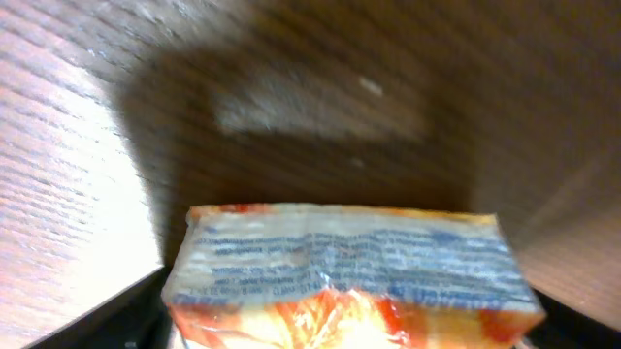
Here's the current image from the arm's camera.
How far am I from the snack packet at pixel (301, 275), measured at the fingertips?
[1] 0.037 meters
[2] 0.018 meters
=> 1
